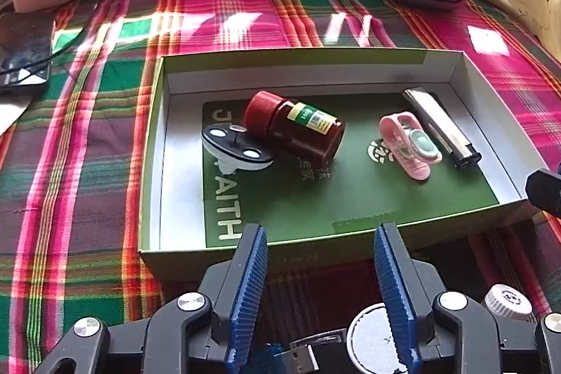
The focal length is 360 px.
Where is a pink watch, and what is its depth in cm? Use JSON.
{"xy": [406, 147], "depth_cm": 22.3}
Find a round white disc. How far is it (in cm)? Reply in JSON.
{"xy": [376, 341], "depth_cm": 12.8}
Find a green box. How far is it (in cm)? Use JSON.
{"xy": [503, 165], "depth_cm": 24.5}
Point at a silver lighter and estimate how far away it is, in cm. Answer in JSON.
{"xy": [440, 128], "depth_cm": 24.8}
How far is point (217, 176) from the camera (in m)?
0.21
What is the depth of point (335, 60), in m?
0.26
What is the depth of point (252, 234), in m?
0.11
